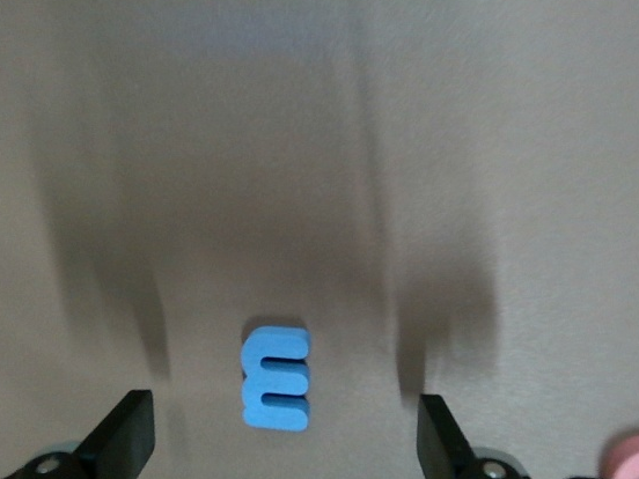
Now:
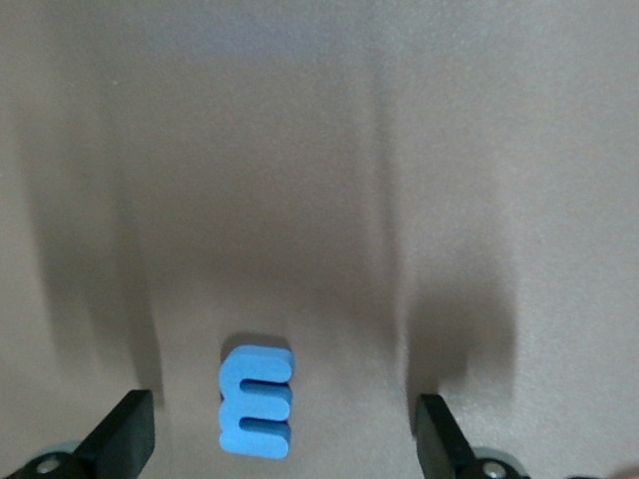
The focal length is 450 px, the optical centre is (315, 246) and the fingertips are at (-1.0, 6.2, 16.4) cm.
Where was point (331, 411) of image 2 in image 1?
[346, 385]
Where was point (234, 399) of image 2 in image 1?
[256, 376]
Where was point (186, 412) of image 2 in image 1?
[211, 391]
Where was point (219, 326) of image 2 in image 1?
[239, 309]
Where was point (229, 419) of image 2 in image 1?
[252, 395]
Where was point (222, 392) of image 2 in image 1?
[245, 370]
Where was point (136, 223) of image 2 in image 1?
[148, 210]
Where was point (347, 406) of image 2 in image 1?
[361, 380]
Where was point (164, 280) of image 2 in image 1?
[186, 268]
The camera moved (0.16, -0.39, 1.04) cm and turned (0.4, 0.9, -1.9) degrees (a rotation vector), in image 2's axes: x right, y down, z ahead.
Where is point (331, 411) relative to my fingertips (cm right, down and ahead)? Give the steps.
Same point in image 1: (346, 385)
Lens distortion: small
Without the rotation = (346, 385) rotated by (-0.4, -0.9, 1.9) degrees = (334, 389)
Parallax in y = 389 - 411 = -22 px
Pixels from centre = 389 - 246 = 143 px
Depth = (focal length · move down - pixels from centre · move ahead) / parallax = (450 · (-0.39) - 143 · 1.04) / (-22) = (-175.5 - 148.72) / (-22) = -324.22 / (-22) = 14.7 cm
Right of the camera = (x - centre x) · depth / focal length = (331 - 315) · 14.7 / 450 = 0.5 cm
Down from the camera = (y - centre y) · depth / focal length = (411 - 246) · 14.7 / 450 = 5.4 cm
From the fingertips = (right, down, depth) - fingertips = (0.5, 5.4, 14.7) - (-1.0, 6.2, 16.4) = (1.5, -0.8, -1.7) cm
Between the fingers? yes
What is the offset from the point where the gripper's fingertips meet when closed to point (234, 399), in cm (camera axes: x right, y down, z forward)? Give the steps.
Same point in image 1: (256, 376)
Lens distortion: small
Without the rotation = (256, 376) rotated by (-0.4, -0.9, 1.9) degrees = (244, 378)
Parallax in y = 378 - 399 = -21 px
Pixels from centre = 378 - 246 = 132 px
Depth = (focal length · move down - pixels from centre · move ahead) / parallax = (450 · (-0.39) - 132 · 1.04) / (-21) = (-175.5 - 137.28) / (-21) = -312.78 / (-21) = 14.9 cm
Right of the camera = (x - centre x) · depth / focal length = (234 - 315) · 14.9 / 450 = -2.7 cm
Down from the camera = (y - centre y) · depth / focal length = (399 - 246) · 14.9 / 450 = 5.1 cm
From the fingertips = (right, down, depth) - fingertips = (-2.7, 5.1, 14.9) - (-1.0, 6.2, 16.4) = (-1.7, -1.1, -1.5) cm
Between the fingers? maybe
